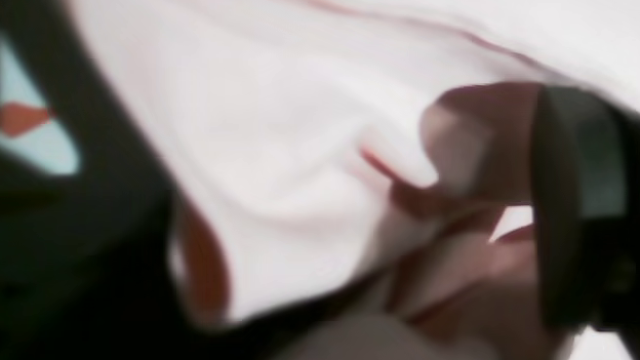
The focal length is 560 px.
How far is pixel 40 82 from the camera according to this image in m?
0.099

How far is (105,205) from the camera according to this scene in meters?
0.101

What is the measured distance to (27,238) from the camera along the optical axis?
10.1cm

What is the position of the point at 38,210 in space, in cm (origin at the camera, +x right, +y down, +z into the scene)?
(-4.3, 0.5, 10.0)

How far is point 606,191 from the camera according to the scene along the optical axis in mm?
73

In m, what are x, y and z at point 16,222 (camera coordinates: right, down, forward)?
(-0.046, 0.007, 0.101)

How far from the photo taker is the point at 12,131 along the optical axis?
10.0 centimetres

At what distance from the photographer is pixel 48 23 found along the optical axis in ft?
0.327

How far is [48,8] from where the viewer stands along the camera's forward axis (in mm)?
100

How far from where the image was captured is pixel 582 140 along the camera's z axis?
76 mm

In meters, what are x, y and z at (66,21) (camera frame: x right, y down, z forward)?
(-0.039, -0.026, 0.100)

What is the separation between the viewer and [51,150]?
10.0 cm
